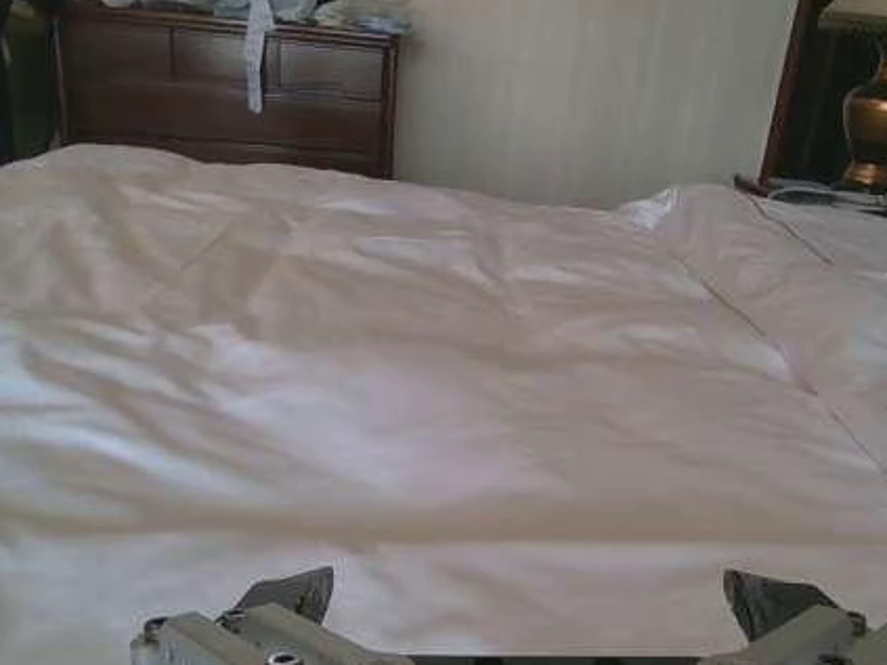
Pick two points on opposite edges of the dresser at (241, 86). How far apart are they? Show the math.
Actual size ~ 116.1 cm
Endpoints: (57, 69), (395, 101)
Size in the image = sqrt((395 - 57)**2 + (101 - 69)**2) = 340 px
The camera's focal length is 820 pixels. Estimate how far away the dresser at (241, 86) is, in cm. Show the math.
Depth = focal length * actual size / size in the image = 820 * 116.1 / 340 = 280.0 cm
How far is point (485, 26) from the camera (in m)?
3.289
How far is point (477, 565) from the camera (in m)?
0.454
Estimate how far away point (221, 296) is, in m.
0.820
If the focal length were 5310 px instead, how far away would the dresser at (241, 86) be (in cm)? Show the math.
Depth = focal length * actual size / size in the image = 5310 * 116.1 / 340 = 1813.2 cm
